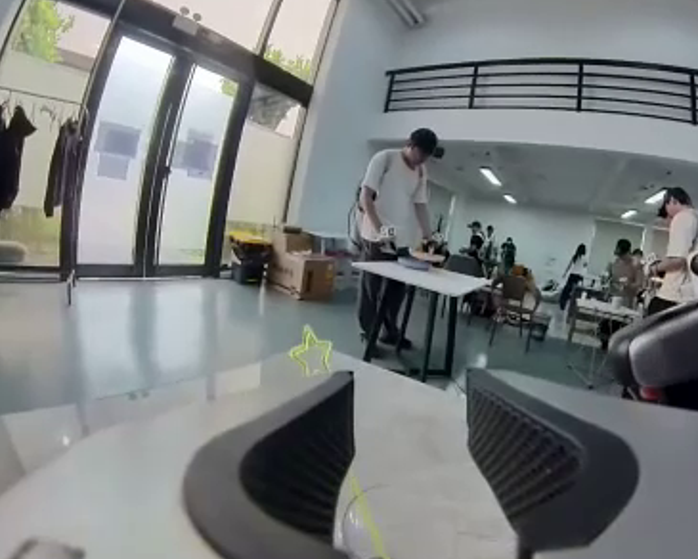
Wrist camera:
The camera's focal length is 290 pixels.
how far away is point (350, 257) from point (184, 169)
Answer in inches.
88.9 in

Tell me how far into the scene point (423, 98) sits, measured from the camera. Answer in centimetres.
369.3 cm

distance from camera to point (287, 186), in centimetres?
380.7 cm

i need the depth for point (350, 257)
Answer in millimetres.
3936 mm

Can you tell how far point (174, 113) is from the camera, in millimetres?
2507 mm

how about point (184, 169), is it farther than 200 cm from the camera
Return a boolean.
True

